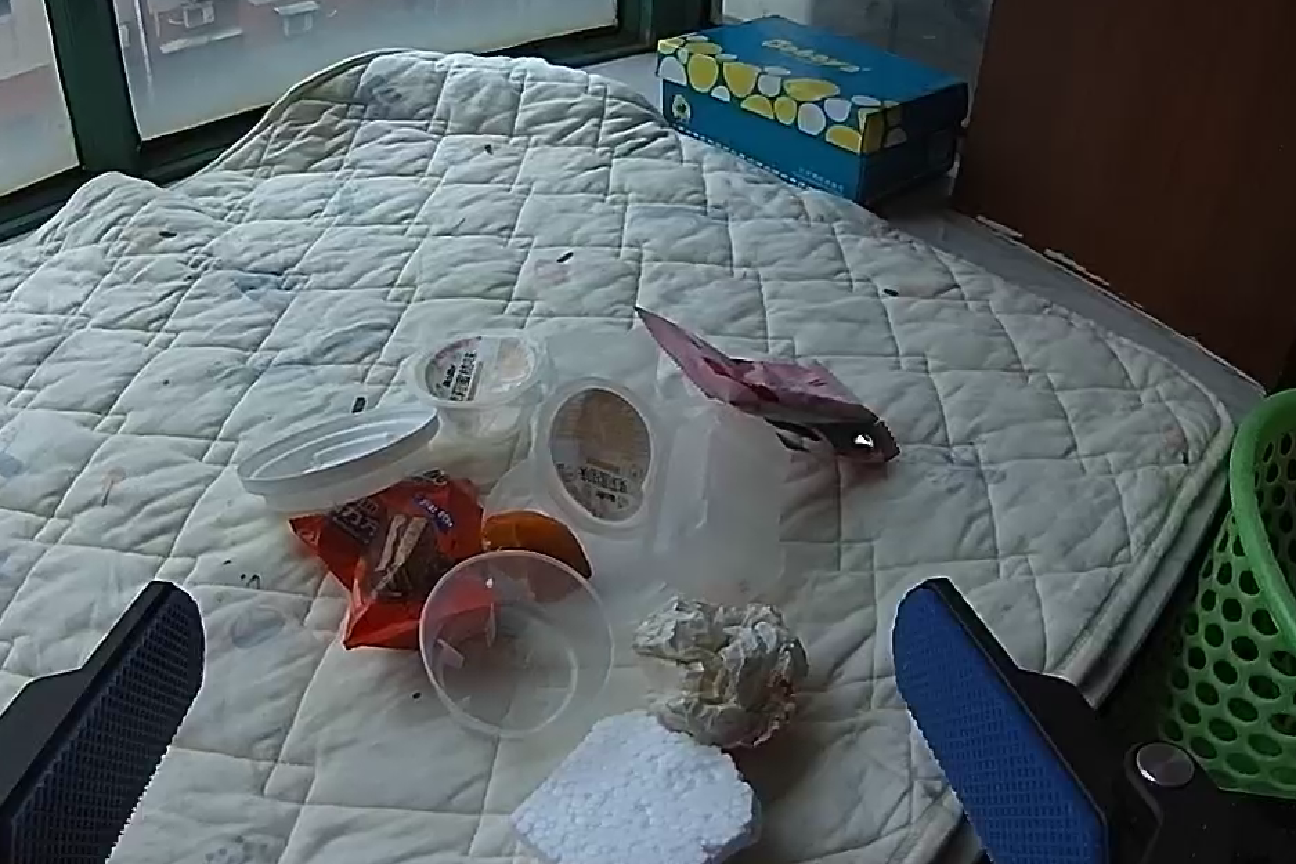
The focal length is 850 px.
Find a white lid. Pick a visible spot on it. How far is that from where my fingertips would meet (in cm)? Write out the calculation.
Where the fingertips would meet: at (539, 573), depth ≈ 13.1 cm
White lid: at (316, 473), depth ≈ 32.6 cm
Ahead = object depth - fingertip depth = 32.6 - 13.1 = 19.5 cm
Right of the fingertips ≈ -8.8 cm
Down from the fingertips ≈ 1.3 cm
Total distance = √(ahead² + right² + down²) = √(19.5² + (-8.8)² + 1.3²) = 21.4 cm
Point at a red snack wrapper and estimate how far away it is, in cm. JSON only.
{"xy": [392, 542], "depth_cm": 32.5}
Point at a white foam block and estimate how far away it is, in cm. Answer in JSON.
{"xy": [646, 810], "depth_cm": 23.6}
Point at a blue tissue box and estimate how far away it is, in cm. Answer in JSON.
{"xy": [830, 111], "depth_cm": 57.4}
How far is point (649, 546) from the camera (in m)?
0.36
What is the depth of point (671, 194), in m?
0.62
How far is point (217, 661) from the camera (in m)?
0.31
